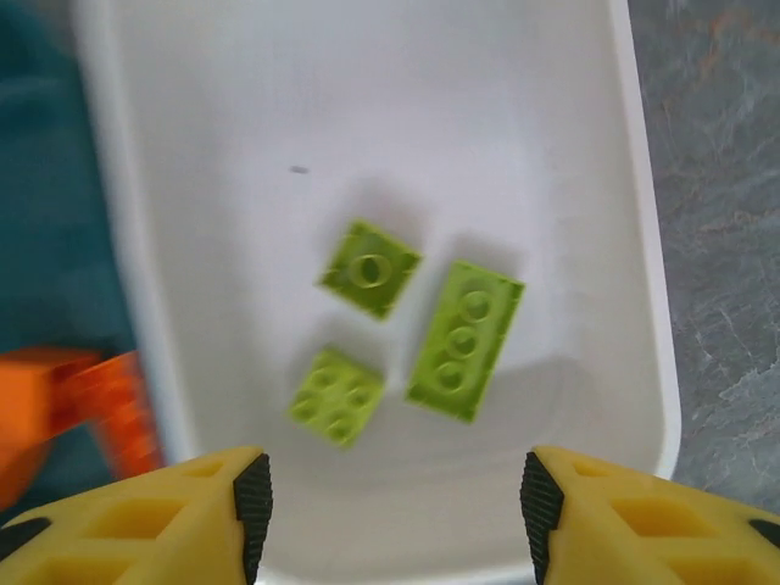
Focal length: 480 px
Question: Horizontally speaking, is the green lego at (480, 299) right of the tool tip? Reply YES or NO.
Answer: YES.

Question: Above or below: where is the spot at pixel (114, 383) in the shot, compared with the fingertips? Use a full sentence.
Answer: The spot at pixel (114, 383) appears above the fingertips in the shot.

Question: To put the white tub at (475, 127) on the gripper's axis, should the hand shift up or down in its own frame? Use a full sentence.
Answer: For pointing at the white tub at (475, 127), the required vertical shift in gripper coordinates is up.

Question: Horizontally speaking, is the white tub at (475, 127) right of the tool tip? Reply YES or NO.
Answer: YES.

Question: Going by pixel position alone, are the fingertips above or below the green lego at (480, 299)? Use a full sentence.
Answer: In the image, the fingertips are below the green lego at (480, 299).

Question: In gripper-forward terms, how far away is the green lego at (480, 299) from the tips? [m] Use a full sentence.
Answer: The gripper's remaining advance to be level with the green lego at (480, 299) is 0.109 m.

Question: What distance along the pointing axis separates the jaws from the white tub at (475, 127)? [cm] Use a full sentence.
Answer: The along-axis distance from the fingertips to the white tub at (475, 127) works out to 14.6 cm.

